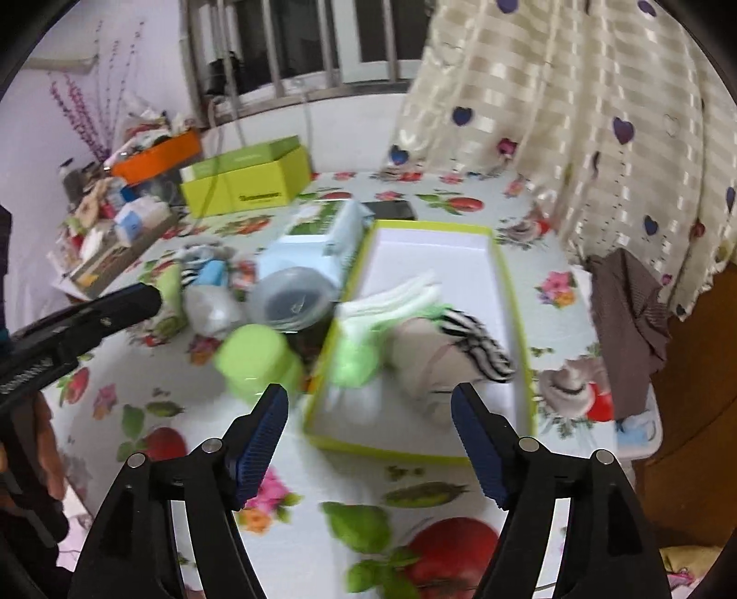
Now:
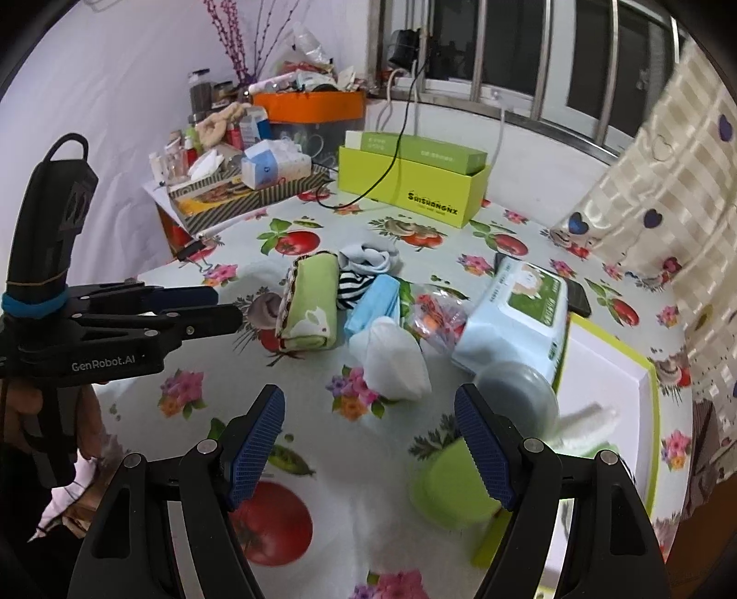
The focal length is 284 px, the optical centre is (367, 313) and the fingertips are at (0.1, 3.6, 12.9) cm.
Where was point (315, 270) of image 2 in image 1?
[165, 279]
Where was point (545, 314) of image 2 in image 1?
[321, 227]
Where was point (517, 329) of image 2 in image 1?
[295, 247]
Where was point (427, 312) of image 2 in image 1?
[244, 272]
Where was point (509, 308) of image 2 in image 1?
[287, 237]
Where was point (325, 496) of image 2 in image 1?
[195, 422]
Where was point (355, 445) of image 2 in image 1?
[205, 379]
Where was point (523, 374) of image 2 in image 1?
[285, 274]
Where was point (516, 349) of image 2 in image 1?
[294, 261]
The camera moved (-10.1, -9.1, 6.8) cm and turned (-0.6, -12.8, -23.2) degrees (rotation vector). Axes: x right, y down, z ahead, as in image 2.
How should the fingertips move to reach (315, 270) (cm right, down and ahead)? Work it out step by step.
Match in image 1: (165, 279)
Lens distortion: too large to triangulate
Depth by eye ≈ 27.3 cm
Right of the camera = (x − centre x) × depth ÷ focal length = (315 − 367) × 27.3 ÷ 284 = -5.0 cm
Down from the camera = (y − centre y) × depth ÷ focal length = (270 − 313) × 27.3 ÷ 284 = -4.1 cm
Offset = (right, down, depth) − fingertips = (-5.0, -4.1, 27.3) − (0.1, 3.6, 12.9) = (-5.1, -7.7, 14.4) cm
Is that point where the fingertips would close? no
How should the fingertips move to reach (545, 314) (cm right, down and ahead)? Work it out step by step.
Match in image 1: (321, 227)
Lens distortion: too large to triangulate
Depth by eye ≈ 21.1 cm
Right of the camera ≈ 15.3 cm
Down from the camera ≈ 0.1 cm
Offset = (right, down, depth) − fingertips = (15.3, 0.1, 21.1) − (0.1, 3.6, 12.9) = (15.2, -3.5, 8.2) cm
Is that point where the fingertips would close? no
